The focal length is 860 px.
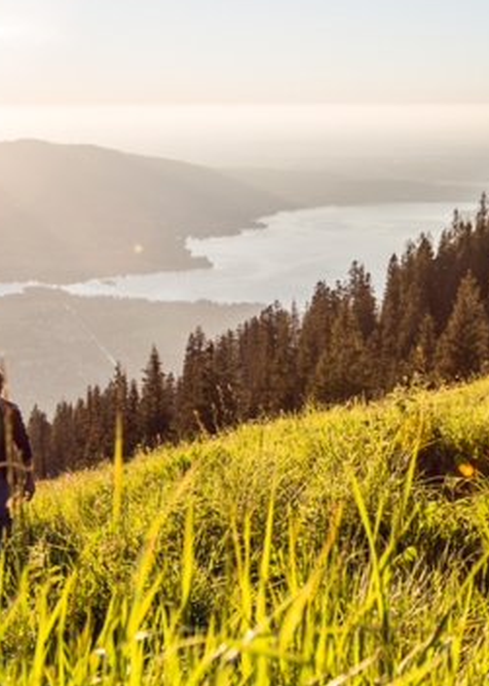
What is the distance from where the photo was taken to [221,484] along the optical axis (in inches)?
269

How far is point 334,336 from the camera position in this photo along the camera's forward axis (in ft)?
260

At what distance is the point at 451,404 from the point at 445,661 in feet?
26.8

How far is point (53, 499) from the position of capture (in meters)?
9.46

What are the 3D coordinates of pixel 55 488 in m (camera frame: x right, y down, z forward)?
(-2.67, 2.05, 12.13)

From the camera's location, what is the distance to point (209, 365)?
224ft

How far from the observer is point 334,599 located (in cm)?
304

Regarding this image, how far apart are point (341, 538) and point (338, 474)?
3.91 ft

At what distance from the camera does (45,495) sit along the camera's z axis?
33.4 feet

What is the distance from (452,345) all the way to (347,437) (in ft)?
223

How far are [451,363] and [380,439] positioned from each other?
66.9 metres

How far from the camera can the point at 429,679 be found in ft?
7.76

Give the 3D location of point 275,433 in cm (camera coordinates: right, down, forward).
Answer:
(35, 105, 997)

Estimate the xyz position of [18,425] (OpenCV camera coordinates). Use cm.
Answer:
(-183, 67, 691)

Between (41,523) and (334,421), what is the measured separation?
354 centimetres

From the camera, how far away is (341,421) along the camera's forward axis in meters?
9.67

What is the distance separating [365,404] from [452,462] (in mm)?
5189

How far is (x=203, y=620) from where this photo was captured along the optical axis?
4740mm
